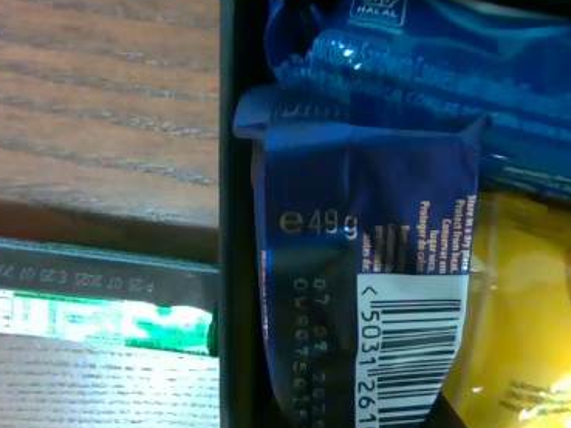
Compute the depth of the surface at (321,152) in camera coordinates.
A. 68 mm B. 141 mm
A. 68 mm
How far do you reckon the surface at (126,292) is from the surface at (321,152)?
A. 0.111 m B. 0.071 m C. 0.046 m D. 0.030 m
A. 0.111 m
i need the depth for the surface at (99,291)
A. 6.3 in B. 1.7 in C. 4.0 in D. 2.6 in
A. 6.3 in
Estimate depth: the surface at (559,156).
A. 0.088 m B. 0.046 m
A. 0.088 m
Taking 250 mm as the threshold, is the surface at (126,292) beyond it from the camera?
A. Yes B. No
B. No
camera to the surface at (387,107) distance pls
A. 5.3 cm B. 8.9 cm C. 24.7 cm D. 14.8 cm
B. 8.9 cm
